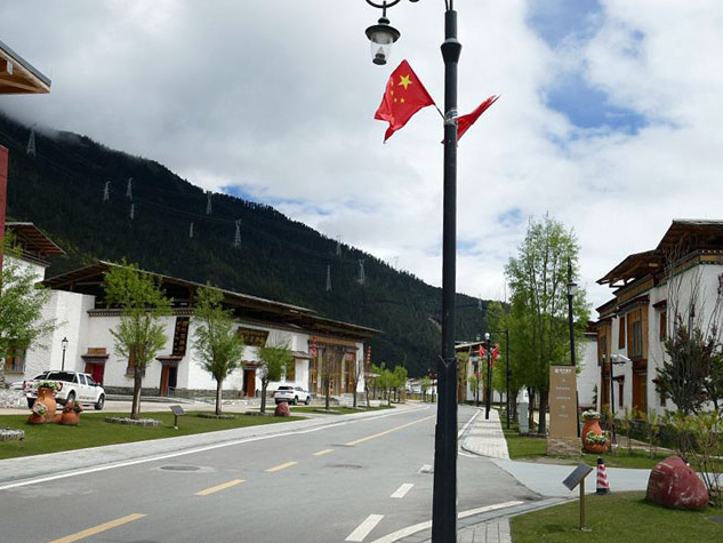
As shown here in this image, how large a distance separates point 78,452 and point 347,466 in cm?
668

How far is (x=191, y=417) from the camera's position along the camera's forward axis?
32.5 metres

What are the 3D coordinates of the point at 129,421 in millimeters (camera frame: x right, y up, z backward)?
(-9009, -5813, -26012)

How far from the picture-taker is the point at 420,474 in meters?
16.0

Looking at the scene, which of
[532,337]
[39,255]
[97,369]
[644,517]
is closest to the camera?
[644,517]

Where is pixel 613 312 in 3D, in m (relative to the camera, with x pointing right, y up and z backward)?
(16.25, -2.64, -42.47)

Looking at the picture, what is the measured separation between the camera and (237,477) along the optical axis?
14.1 metres

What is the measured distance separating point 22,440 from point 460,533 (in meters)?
13.8

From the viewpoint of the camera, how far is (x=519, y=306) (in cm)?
3488

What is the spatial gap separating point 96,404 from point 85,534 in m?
28.5

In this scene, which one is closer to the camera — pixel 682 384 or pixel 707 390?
pixel 682 384

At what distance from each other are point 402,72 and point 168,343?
46798 mm

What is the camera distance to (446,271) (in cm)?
698

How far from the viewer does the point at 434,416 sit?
51.6 meters

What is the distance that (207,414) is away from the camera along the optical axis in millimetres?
34649

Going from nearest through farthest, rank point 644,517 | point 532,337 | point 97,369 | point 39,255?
point 644,517, point 532,337, point 39,255, point 97,369

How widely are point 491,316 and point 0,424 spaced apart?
3987 cm

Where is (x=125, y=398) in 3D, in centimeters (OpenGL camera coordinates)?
(-1797, -963, -5087)

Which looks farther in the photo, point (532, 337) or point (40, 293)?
point (532, 337)

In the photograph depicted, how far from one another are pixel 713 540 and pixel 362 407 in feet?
180

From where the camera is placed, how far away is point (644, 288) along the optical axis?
36.6 metres

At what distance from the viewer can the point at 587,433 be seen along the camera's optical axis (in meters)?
23.8

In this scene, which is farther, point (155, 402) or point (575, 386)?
point (155, 402)
